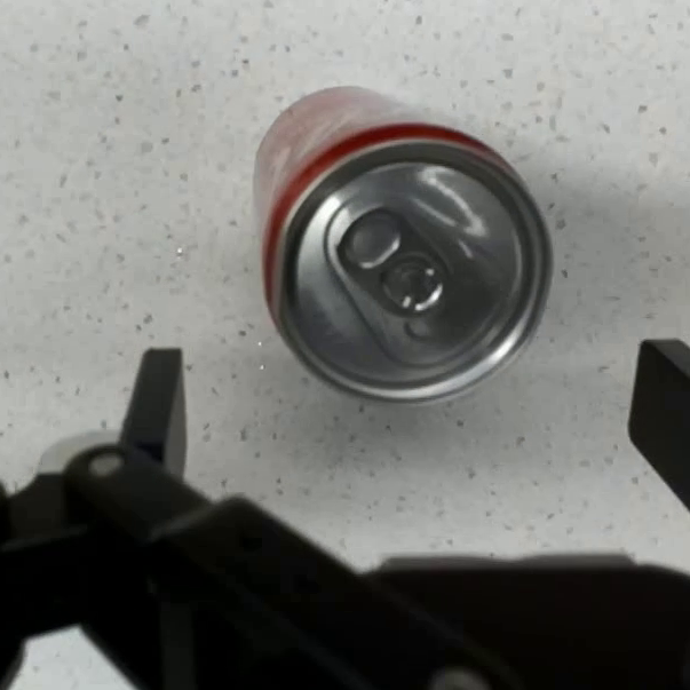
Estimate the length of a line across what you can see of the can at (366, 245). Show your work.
Actual size ≈ 5.6 cm
Edges: (262, 257), (546, 225)
Size in pixels = sqrt((546 - 262)^2 + (257 - 225)^2) = 286 px
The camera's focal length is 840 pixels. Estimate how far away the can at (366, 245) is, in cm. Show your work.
Depth = focal length * actual size / size in pixels = 840 * 5.6 / 286 = 16.4 cm
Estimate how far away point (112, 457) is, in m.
0.12
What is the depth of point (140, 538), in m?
0.10
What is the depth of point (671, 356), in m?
0.15
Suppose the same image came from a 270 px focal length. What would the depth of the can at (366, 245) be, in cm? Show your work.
Depth = focal length * actual size / size in pixels = 270 * 5.6 / 286 = 5.3 cm
